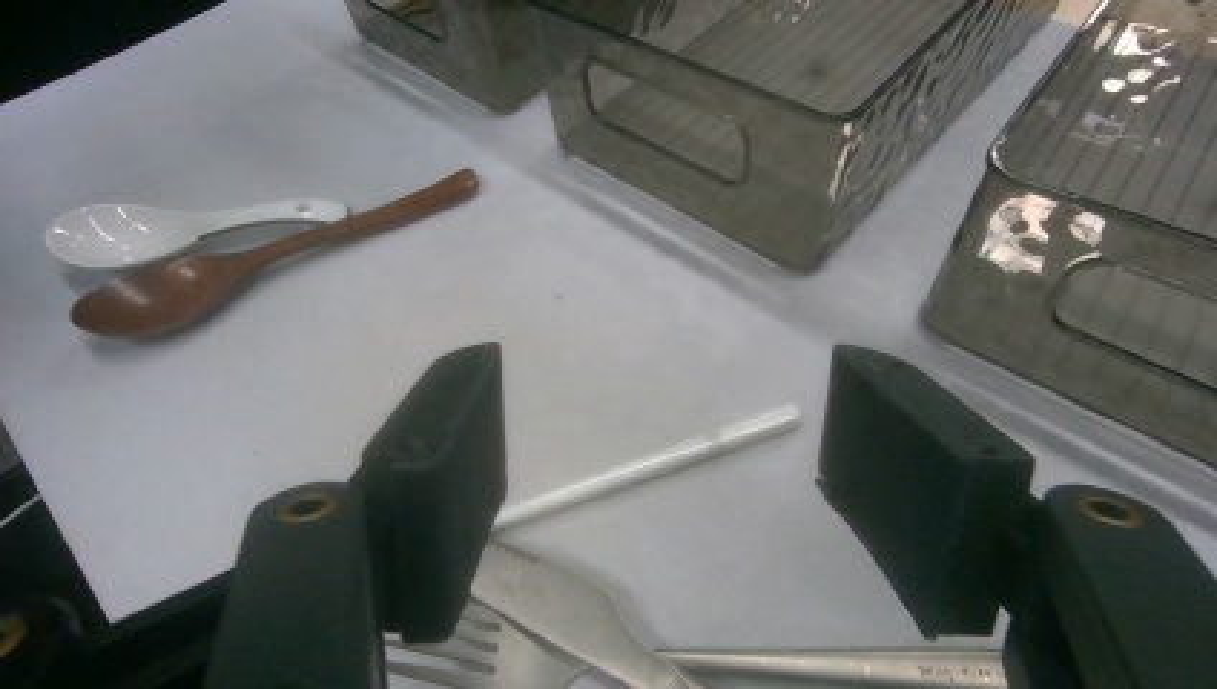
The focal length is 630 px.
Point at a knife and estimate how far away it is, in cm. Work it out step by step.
Position in the image: (555, 604)
Endpoints: (574, 652), (606, 591)
Span in pixels = sqrt((606 - 574)^2 + (652 - 591)^2) = 69 px
Actual span: about 1.9 cm
Distance from the camera = focal length * actual span / span in pixels = 630 * 1.9 / 69 = 17.3 cm
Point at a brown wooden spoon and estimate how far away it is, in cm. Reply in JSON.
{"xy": [162, 297], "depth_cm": 26.4}
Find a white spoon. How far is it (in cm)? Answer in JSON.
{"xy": [113, 236], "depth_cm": 29.2}
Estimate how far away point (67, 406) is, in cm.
25.7
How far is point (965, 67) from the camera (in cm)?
26.4
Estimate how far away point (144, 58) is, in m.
0.414
